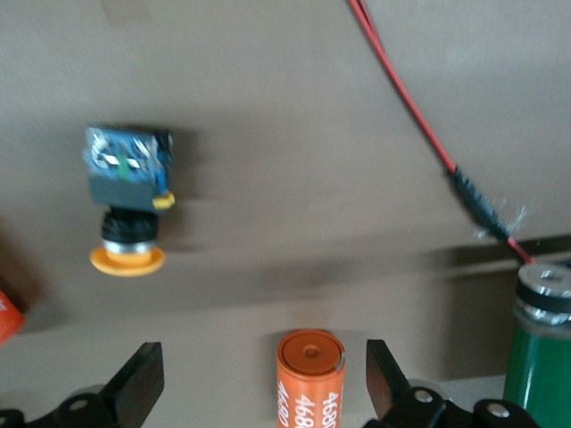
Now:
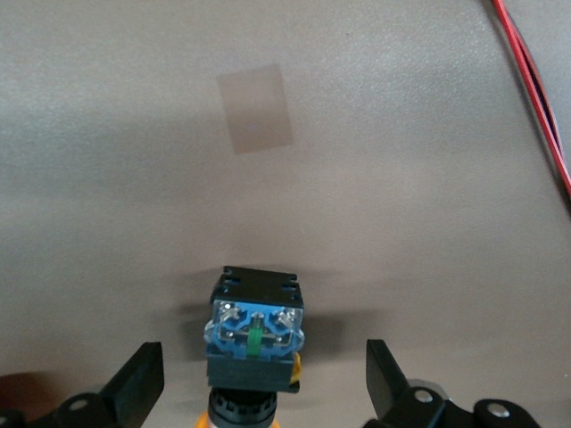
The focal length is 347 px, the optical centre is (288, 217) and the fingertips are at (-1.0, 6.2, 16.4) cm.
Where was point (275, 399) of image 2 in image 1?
[152, 224]
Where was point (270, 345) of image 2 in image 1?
[134, 169]
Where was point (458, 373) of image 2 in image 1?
[317, 225]
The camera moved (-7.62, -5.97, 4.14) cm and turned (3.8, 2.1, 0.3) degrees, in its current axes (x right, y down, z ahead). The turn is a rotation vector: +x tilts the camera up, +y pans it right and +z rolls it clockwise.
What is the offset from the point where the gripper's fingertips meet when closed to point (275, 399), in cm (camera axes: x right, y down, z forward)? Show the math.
In image 1: (152, 224)
Lens distortion: small
With the camera's turn undone = (152, 224) rotated by (-3.8, -2.1, -0.3) degrees = (137, 248)
Parallax in y = 248 - 399 = -151 px
Pixels from centre = 248 - 217 = 31 px
Depth = (focal length * move down - pixels from centre * move ahead) / parallax = (347 * (-5.97) - 31 * 4.14) / (-151) = (-2071.59 - 128.34) / (-151) = -2199.93 / (-151) = 14.6 cm
Right of the camera = (x - centre x) * depth / focal length = (275 - 288) * 14.6 / 347 = -0.5 cm
Down from the camera = (y - centre y) * depth / focal length = (399 - 217) * 14.6 / 347 = 7.7 cm
From the fingertips = (right, down, depth) - fingertips = (-0.5, 7.7, 14.6) - (-1.0, 6.2, 16.4) = (0.5, 1.5, -1.8) cm
Would closing now pinch that exact spot? maybe
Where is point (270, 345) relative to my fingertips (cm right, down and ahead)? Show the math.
In image 1: (134, 169)
Lens distortion: small
With the camera's turn undone = (134, 169) rotated by (-3.8, -2.1, -0.3) degrees = (119, 193)
Parallax in y = 193 - 345 = -152 px
Pixels from centre = 193 - 217 = -24 px
Depth = (focal length * move down - pixels from centre * move ahead) / parallax = (347 * (-5.97) - (-24) * 4.14) / (-152) = (-2071.59 - (-99.36)) / (-152) = -1972.23 / (-152) = 13.0 cm
Right of the camera = (x - centre x) * depth / focal length = (270 - 288) * 13.0 / 347 = -0.7 cm
Down from the camera = (y - centre y) * depth / focal length = (345 - 217) * 13.0 / 347 = 4.8 cm
From the fingertips = (right, down, depth) - fingertips = (-0.7, 4.8, 13.0) - (-1.0, 6.2, 16.4) = (0.3, -1.4, -3.4) cm
Would closing now pinch that exact spot? maybe
